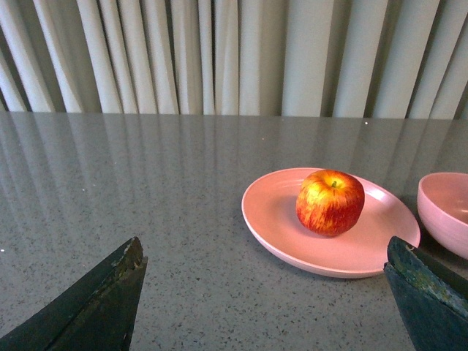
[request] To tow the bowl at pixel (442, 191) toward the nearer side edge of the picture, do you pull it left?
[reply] No.
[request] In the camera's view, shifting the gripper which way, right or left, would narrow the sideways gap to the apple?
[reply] Right.
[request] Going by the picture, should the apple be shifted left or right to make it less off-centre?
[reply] Left.
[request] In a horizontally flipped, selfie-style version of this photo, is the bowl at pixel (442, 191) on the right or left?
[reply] Left.
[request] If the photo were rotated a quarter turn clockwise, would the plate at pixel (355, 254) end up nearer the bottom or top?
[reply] Bottom.
